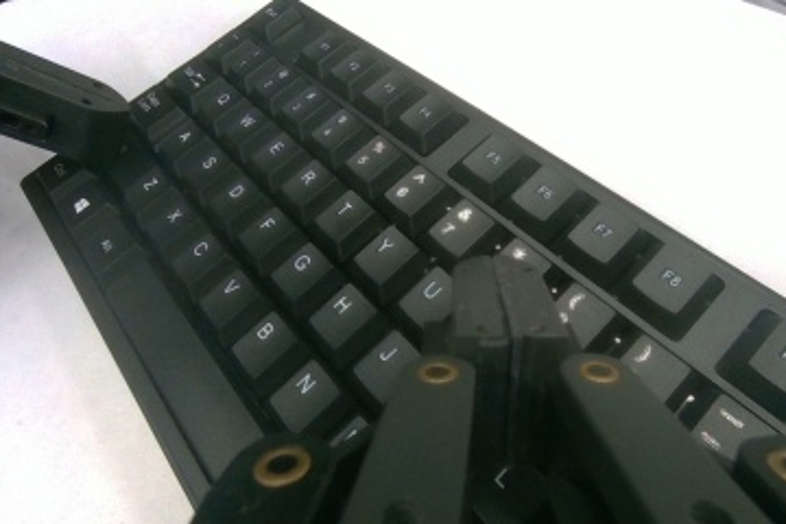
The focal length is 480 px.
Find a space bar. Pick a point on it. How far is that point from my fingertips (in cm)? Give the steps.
Where the fingertips would meet: at (486, 289), depth ≈ 11.2 cm
Space bar: at (217, 422), depth ≈ 11.4 cm
Forward = object depth - fingertip depth = 11.4 - 11.2 = 0.2 cm
Right of the fingertips ≈ -6.5 cm
Down from the fingertips ≈ 3.2 cm
Straight-line distance = √(forward² + right² + down²) = √(0.2² + (-6.5)² + 3.2²) = 7.2 cm
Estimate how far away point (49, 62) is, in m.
0.159
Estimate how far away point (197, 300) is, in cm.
13.2
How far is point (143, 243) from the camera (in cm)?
14.9
